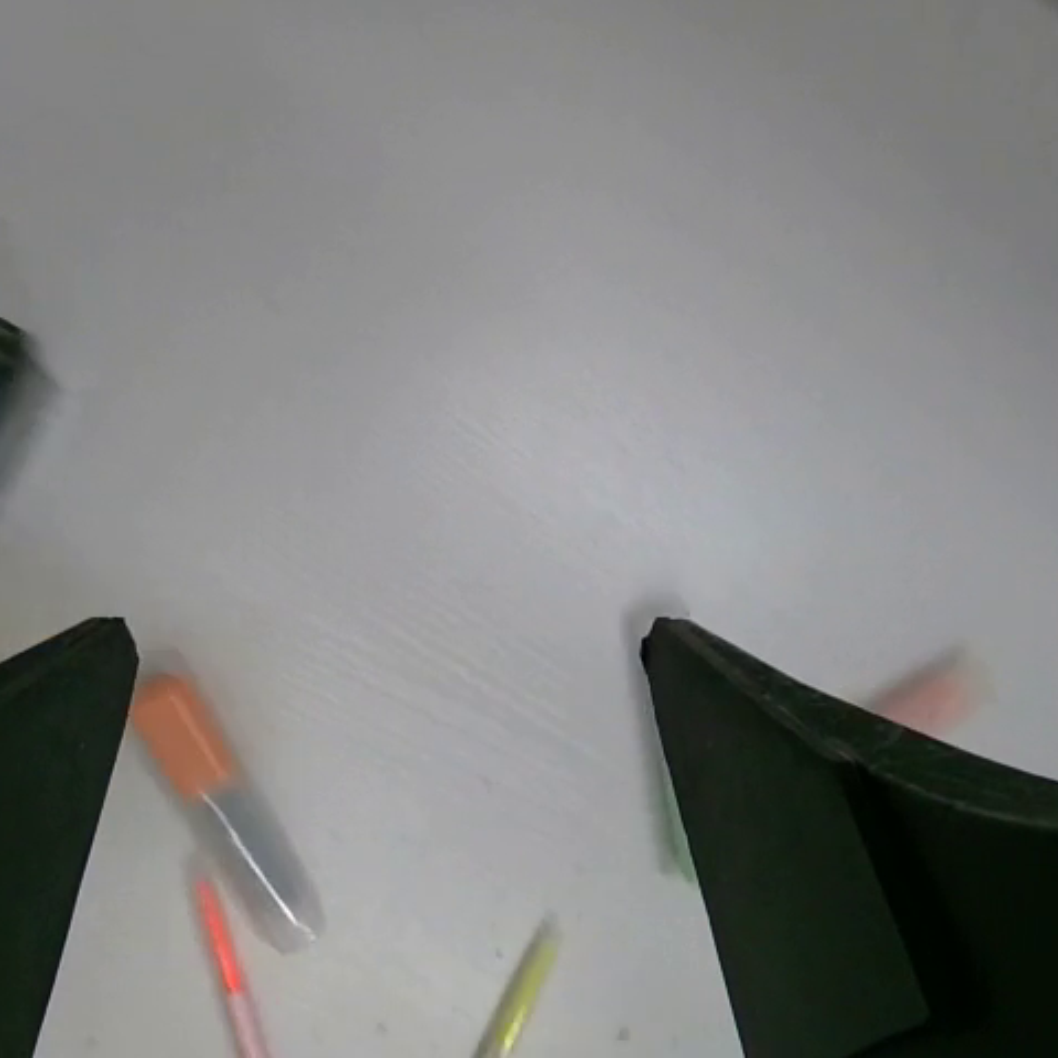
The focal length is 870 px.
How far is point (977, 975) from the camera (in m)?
0.064
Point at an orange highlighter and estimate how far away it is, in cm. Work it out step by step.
Location: (243, 838)
Edges: (146, 681), (305, 943)
Apparent size = sqrt((305 - 146)**2 + (943 - 681)**2) = 306 px
Actual size ~ 12.5 cm
Distance from the camera = focal length * actual size / apparent size = 870 * 12.5 / 306 = 35.5 cm
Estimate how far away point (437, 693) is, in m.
0.349
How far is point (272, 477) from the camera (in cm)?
33.3
